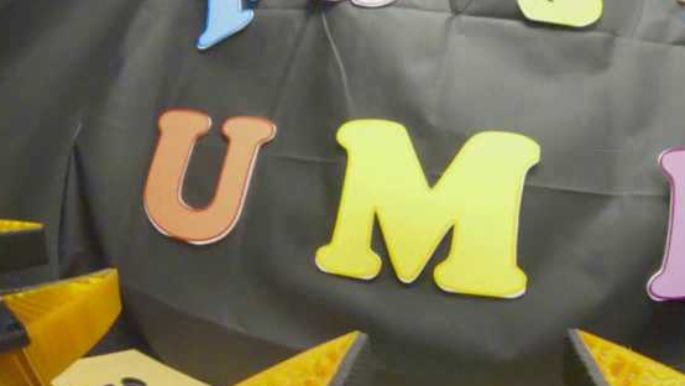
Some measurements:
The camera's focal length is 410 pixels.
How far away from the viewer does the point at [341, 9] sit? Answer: ~0.942 meters
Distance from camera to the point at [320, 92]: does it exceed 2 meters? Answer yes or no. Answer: no
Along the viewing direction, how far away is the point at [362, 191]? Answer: ~0.798 meters
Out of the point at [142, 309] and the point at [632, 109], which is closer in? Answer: the point at [632, 109]
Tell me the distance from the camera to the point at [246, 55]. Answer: ~1.008 meters
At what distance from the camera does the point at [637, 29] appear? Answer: ~0.701 meters
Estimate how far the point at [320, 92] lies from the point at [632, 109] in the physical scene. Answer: ~0.703 meters
